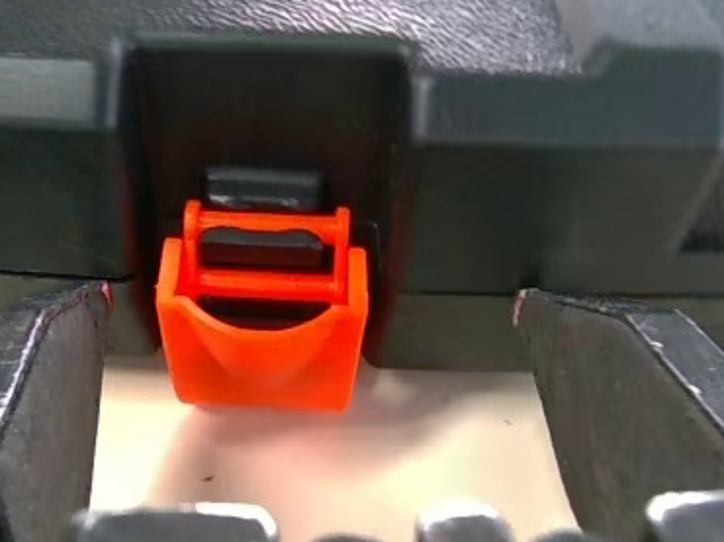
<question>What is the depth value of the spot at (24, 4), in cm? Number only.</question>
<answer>9.7</answer>
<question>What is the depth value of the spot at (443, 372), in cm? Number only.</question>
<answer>13.6</answer>
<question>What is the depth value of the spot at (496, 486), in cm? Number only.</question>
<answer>12.3</answer>
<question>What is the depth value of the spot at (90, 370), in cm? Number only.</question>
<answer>9.3</answer>
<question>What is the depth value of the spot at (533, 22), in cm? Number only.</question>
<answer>10.2</answer>
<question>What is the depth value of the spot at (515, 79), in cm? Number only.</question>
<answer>9.5</answer>
